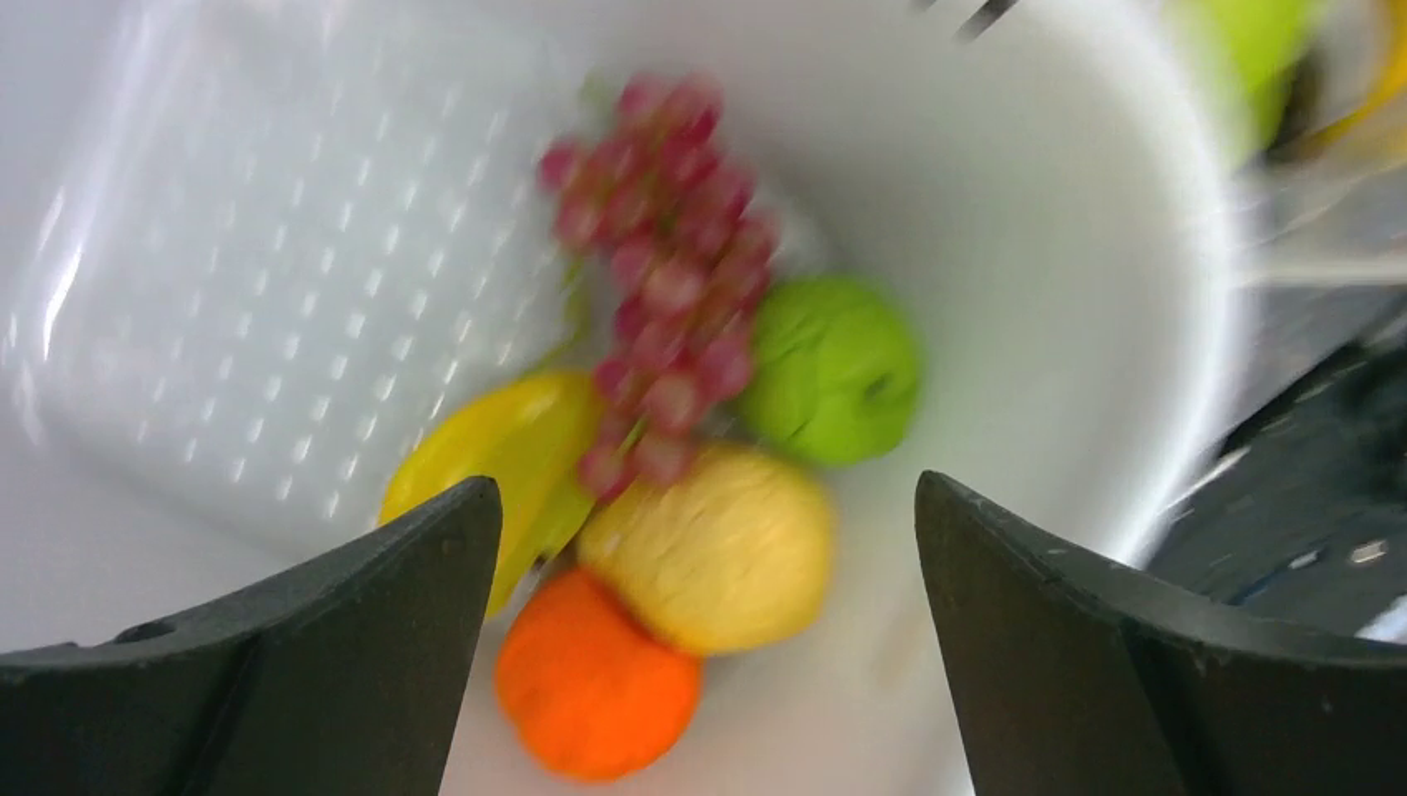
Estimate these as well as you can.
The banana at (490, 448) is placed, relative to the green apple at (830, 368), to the left in this shot.
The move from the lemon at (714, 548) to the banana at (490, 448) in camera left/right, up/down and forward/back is 73 millimeters left, 31 millimeters up and 7 millimeters forward.
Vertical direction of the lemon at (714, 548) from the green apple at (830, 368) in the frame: down
